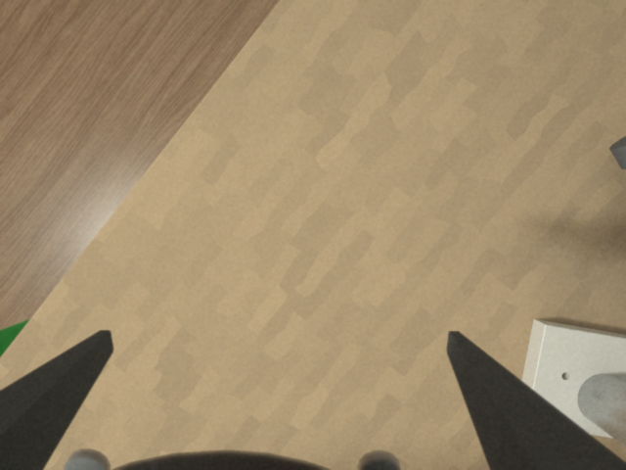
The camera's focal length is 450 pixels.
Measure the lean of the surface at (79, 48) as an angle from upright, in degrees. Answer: 90 degrees.
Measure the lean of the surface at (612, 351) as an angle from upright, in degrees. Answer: 90 degrees.
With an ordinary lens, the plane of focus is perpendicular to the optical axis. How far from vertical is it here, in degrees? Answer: 87 degrees.
